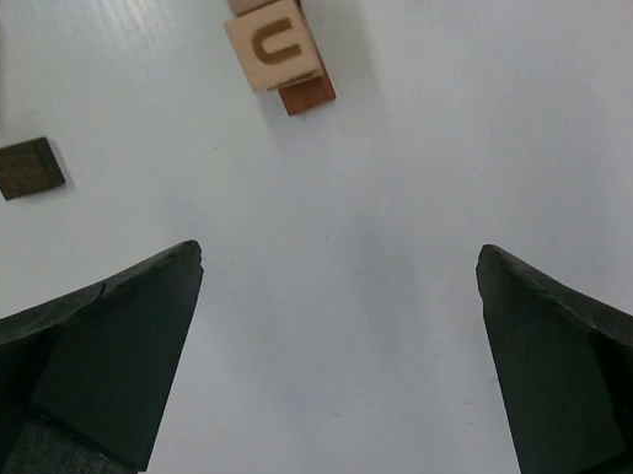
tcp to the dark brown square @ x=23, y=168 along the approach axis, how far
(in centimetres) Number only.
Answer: 10.2
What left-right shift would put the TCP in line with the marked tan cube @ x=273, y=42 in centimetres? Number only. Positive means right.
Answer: -2.8
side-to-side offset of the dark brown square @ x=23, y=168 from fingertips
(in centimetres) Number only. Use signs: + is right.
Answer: -18.4
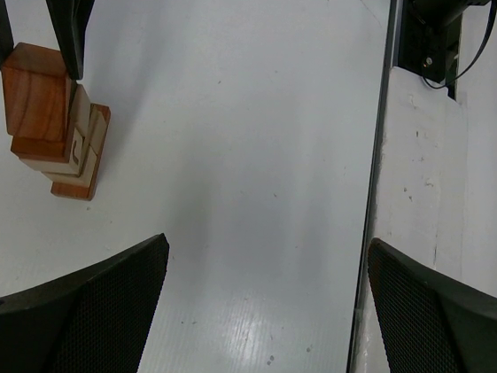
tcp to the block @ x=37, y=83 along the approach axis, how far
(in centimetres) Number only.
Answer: 9.4
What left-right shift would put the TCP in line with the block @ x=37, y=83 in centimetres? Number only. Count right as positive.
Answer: -13.4
